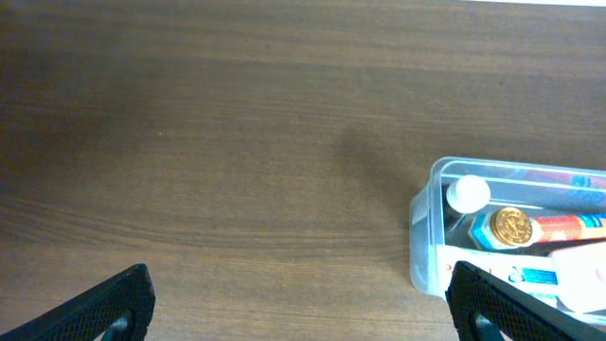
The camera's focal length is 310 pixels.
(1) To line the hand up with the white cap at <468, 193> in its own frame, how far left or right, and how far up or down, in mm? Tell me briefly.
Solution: Move 142 millimeters right and 61 millimeters down.
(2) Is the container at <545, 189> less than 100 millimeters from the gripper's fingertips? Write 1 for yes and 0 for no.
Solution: 0
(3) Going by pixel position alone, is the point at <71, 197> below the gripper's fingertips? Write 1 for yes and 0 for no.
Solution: 0.
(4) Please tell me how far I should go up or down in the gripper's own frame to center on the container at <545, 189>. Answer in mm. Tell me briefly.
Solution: Go 89 millimeters down.
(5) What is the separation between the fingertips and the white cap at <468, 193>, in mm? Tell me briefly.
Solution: The fingertips are 222 millimeters from the white cap at <468, 193>.
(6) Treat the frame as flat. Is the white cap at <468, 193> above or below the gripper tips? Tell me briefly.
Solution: In the frame, the white cap at <468, 193> is above the gripper tips.
